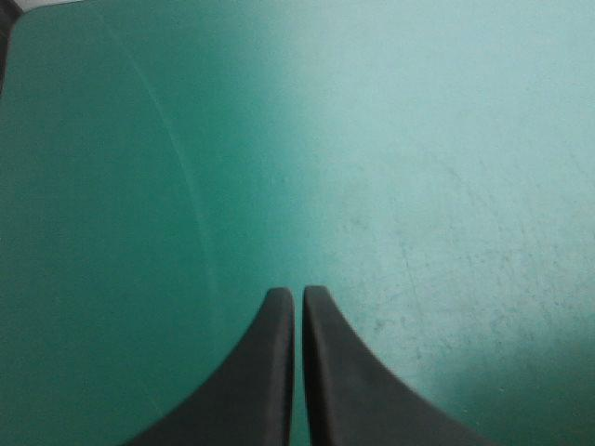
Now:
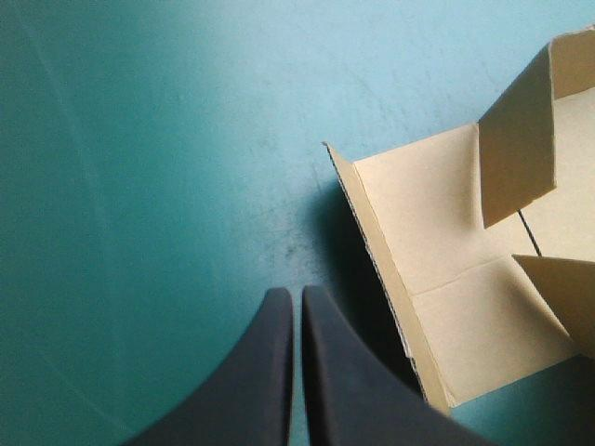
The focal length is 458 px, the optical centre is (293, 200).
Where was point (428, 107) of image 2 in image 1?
[517, 195]
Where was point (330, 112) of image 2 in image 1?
[420, 197]
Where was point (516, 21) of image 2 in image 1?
out of view
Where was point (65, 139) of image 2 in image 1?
[188, 212]
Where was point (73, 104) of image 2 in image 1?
[197, 183]
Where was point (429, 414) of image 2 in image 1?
on the gripper
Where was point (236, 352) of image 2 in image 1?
on the gripper
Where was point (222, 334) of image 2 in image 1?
hidden
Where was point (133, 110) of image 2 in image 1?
[245, 189]
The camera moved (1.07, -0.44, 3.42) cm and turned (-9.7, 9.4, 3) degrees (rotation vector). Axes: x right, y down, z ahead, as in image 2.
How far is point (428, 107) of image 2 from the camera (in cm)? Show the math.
Same point in image 1: (517, 195)
Lens distortion: small
Without the rotation = (517, 195) rotated by (9.7, -9.4, -3) degrees = (431, 110)
Parallax in x = 431 - 428 = 3 px, too small to triangulate
Estimated depth: about 34.6 cm
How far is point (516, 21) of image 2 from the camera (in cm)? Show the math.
Same point in image 1: out of view, so can't triangulate
Estimated depth: about 36.5 cm
